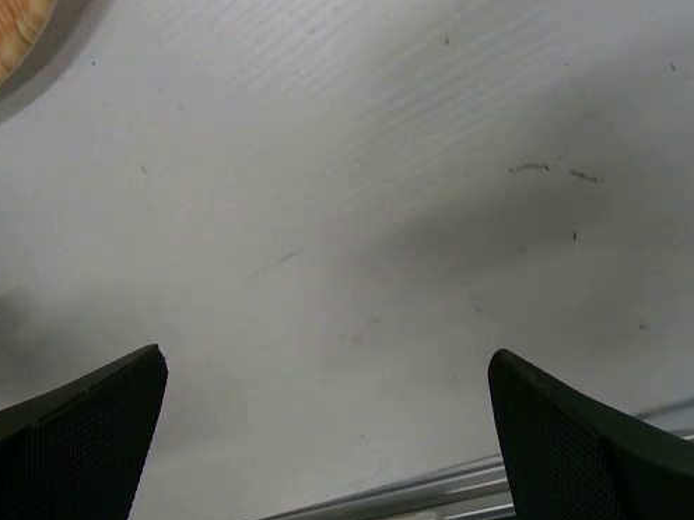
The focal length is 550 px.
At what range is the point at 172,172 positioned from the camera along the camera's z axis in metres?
0.25

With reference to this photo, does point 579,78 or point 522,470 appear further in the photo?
point 579,78

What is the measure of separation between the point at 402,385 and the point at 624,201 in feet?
0.45

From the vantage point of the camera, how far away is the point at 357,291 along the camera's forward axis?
0.26 m

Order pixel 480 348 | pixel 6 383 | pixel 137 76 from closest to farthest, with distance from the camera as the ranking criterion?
pixel 137 76 → pixel 480 348 → pixel 6 383

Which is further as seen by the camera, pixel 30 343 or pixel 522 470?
pixel 30 343

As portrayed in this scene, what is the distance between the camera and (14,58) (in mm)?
215

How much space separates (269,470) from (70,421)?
0.856ft

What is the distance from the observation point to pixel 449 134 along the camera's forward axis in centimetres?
22.2

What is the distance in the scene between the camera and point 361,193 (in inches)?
9.46

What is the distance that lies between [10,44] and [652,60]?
0.776ft

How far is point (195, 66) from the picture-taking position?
22.9 cm

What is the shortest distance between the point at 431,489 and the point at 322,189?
0.20 meters

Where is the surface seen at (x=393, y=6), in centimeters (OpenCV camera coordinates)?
(1.7, -9.2, 20.4)

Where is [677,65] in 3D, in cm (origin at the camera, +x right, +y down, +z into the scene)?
(11.6, -6.8, 19.5)

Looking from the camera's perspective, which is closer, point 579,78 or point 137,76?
point 579,78

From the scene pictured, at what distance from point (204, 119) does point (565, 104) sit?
0.15 metres

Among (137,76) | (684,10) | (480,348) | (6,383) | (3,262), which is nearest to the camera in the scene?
(684,10)

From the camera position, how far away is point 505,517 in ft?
1.03

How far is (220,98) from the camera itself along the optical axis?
23.3 cm

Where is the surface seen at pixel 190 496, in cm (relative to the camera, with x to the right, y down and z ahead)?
(-10.8, 16.5, 36.9)

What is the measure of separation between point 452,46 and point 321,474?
0.25 metres

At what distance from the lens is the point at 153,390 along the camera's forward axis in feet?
0.46
